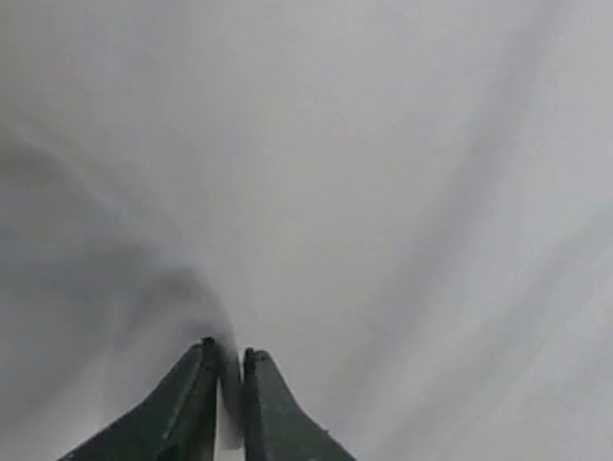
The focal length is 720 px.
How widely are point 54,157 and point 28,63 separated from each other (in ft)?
0.066

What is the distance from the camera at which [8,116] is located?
0.150m

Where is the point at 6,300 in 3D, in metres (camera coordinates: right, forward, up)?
(-0.068, 0.158, -0.016)

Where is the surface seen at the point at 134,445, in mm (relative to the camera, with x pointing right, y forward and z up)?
(-22, 89, -27)

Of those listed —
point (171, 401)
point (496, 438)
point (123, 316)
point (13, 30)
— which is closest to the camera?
point (171, 401)

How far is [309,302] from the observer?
196 millimetres

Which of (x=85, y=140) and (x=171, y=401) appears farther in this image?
(x=85, y=140)

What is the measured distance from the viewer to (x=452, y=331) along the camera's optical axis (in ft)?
0.729

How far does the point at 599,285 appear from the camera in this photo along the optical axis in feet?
0.819

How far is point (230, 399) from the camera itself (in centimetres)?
18.9

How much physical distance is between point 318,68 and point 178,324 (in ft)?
0.241

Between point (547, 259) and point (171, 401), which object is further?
point (547, 259)

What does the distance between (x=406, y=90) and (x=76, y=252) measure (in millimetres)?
97

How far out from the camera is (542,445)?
0.252m

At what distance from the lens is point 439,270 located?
0.215 m

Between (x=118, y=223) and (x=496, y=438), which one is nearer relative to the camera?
(x=118, y=223)

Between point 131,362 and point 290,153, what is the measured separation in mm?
66

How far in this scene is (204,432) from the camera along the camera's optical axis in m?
0.136

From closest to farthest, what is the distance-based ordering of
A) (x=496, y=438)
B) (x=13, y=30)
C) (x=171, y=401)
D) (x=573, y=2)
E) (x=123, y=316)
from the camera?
(x=171, y=401), (x=13, y=30), (x=123, y=316), (x=573, y=2), (x=496, y=438)

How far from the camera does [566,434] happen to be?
10.09 inches

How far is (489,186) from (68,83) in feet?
0.407

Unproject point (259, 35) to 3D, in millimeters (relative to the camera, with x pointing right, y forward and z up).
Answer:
(-11, 176, 47)

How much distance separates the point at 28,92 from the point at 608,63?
0.174 metres
